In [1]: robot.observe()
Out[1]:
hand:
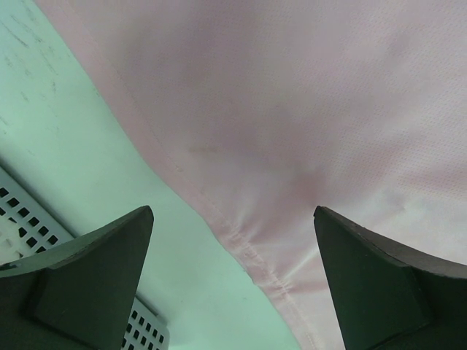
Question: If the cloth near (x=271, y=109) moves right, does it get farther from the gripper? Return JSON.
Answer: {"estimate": true}

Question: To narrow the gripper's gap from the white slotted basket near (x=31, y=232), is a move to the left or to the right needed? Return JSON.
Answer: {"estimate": "left"}

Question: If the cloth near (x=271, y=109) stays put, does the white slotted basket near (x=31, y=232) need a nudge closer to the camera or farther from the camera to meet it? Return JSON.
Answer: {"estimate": "closer"}

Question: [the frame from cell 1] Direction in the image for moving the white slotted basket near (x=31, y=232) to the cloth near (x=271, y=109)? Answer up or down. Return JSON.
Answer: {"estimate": "up"}

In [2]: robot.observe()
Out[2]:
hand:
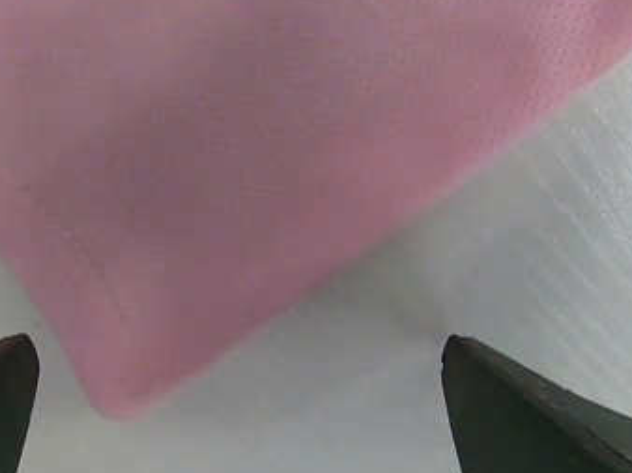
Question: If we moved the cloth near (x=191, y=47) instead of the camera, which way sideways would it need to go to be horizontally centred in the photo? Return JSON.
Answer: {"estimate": "right"}

